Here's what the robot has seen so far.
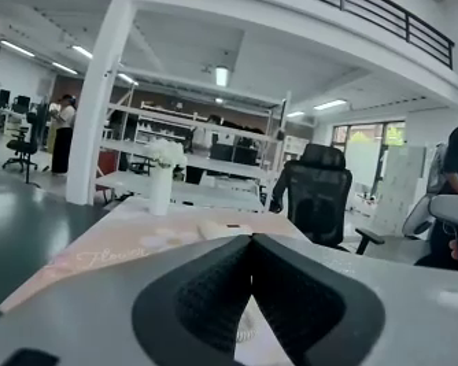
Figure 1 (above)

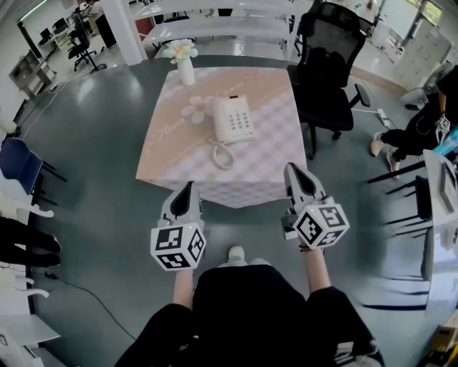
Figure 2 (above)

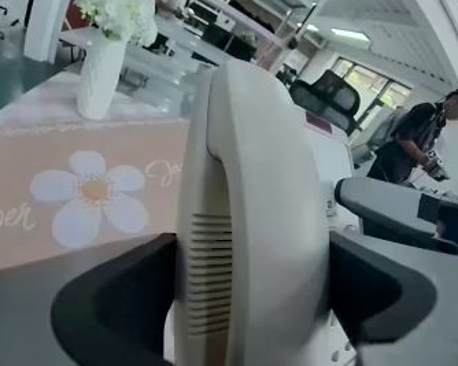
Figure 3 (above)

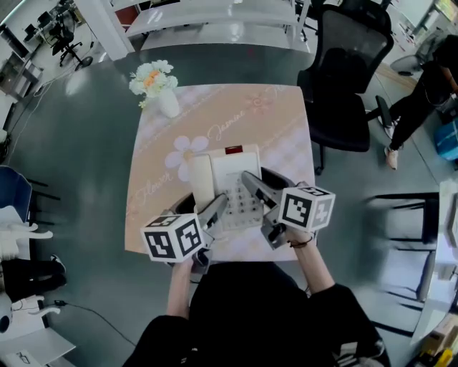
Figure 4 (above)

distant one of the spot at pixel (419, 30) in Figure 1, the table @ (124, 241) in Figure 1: The spot at pixel (419, 30) in Figure 1.
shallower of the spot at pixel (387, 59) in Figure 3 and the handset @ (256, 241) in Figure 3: The handset @ (256, 241) in Figure 3.
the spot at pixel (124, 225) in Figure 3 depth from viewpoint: 0.3 m.
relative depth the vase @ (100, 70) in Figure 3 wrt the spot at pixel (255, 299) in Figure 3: 0.2 m.
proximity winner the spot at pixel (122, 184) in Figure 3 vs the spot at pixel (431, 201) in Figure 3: The spot at pixel (431, 201) in Figure 3.
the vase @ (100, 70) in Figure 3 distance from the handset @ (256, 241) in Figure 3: 0.4 m.
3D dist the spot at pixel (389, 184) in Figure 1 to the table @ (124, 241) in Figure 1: 4.4 m.
